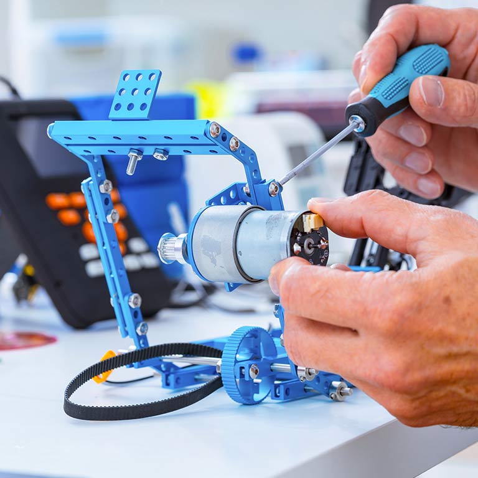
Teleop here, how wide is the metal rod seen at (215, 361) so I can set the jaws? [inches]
About 0.2 inches.

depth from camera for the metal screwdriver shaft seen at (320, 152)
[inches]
About 32.5 inches.

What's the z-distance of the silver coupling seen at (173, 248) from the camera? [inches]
About 28.8 inches.

